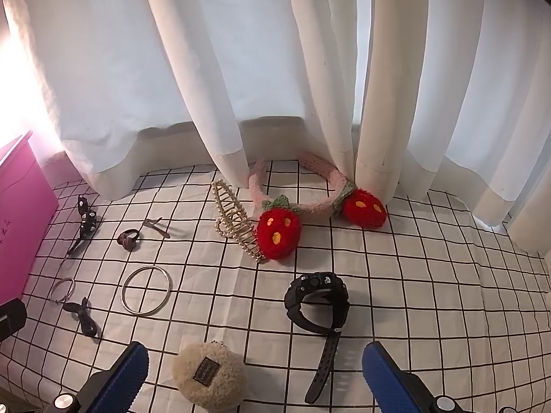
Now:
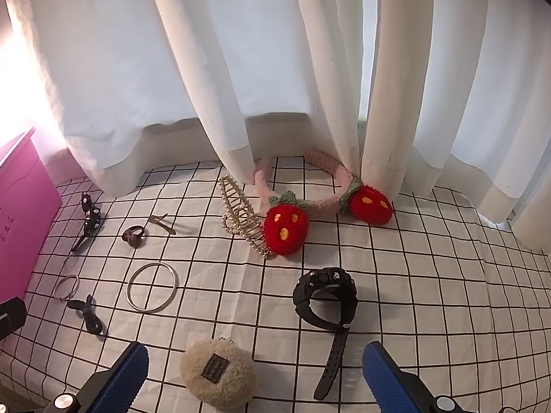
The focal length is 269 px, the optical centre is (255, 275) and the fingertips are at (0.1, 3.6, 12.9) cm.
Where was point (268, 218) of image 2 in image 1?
[261, 222]
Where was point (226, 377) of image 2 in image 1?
[217, 380]
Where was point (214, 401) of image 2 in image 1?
[206, 403]
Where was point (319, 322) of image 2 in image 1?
[310, 326]
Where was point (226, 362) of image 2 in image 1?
[217, 365]
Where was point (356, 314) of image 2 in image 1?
[347, 318]
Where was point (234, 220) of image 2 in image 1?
[228, 224]
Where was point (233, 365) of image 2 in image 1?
[224, 369]
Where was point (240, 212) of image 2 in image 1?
[234, 216]
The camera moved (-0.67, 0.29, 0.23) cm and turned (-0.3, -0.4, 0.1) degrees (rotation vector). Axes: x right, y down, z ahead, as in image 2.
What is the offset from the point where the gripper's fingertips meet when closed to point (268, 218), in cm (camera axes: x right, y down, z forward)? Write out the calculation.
Match in image 1: (261, 222)
Lens distortion: small
With the camera's turn undone = (261, 222) rotated by (0.3, 0.4, -0.1) degrees = (263, 221)
Shift in x = 263 - 268 = -5 px, too small to triangulate
Depth ≈ 33.3 cm
Right of the camera ≈ 1.6 cm
Down from the camera ≈ -7.3 cm
Offset = (right, down, depth) - fingertips = (1.6, -7.3, 33.3) - (0.1, 3.6, 12.9) = (1.5, -10.9, 20.4) cm
If I closed now, would that point be between the fingertips? no
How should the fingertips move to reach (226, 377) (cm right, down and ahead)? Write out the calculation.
Match in image 1: (217, 380)
Lens distortion: small
With the camera's turn undone = (217, 380) rotated by (0.3, 0.4, -0.1) degrees = (219, 378)
Shift in x = 219 - 226 = -7 px, too small to triangulate
Depth ≈ 22.9 cm
Right of the camera ≈ -2.6 cm
Down from the camera ≈ 9.2 cm
Offset = (right, down, depth) - fingertips = (-2.6, 9.2, 22.9) - (0.1, 3.6, 12.9) = (-2.7, 5.6, 10.0) cm
If I closed now, would that point be between the fingertips? no
